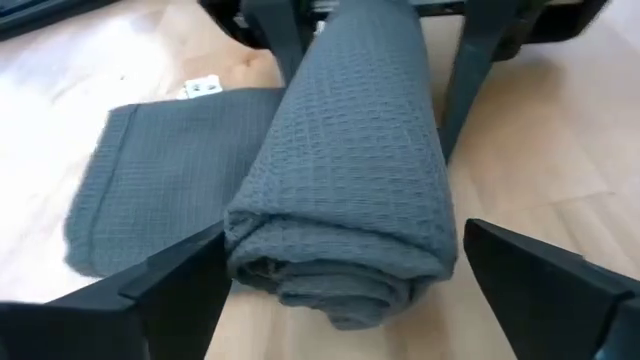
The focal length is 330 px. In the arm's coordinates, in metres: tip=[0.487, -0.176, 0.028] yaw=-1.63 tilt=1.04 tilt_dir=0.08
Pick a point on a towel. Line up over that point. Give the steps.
Towel: at (349, 171)
Going straight down, the gripper lands at: (352, 240)
Error right in the picture ≈ 0.005 m
Error up in the picture ≈ 0.003 m
Picture right, in the arm's axes = (cos(yaw), sin(yaw)) = (cos(-1.63), sin(-1.63)) = (-0.059, -0.998)
Picture up, in the arm's axes = (-sin(yaw), cos(yaw)) = (0.998, -0.059)
Move = error right × picture right + error up × picture up = 0.005 × (-0.059, -0.998) + 0.003 × (0.998, -0.059) = (0.003, -0.005) m
Goal = tip + move = (0.487, -0.176) + (0.003, -0.005) = (0.490, -0.181) m
Distance to move = √(0.003² + (-0.005)²) = 0.006 m
Lined up before the move (within 0.02 m)? 0.006 < 0.02, so yes
